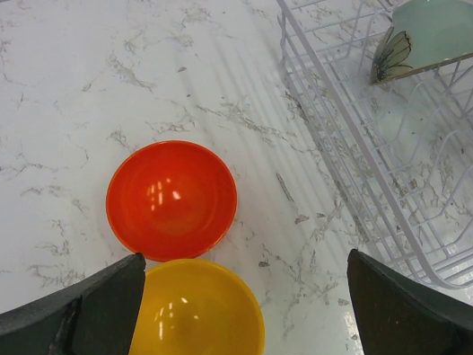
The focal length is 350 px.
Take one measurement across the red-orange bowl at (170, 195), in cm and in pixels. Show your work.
Actual size ≈ 11.3 cm
Edges: (106, 208), (236, 191)
Size in pixels = √((236 - 106)² + (208 - 191)²) = 131 px
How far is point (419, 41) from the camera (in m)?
0.305
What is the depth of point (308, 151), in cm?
39.1
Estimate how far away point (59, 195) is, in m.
0.359
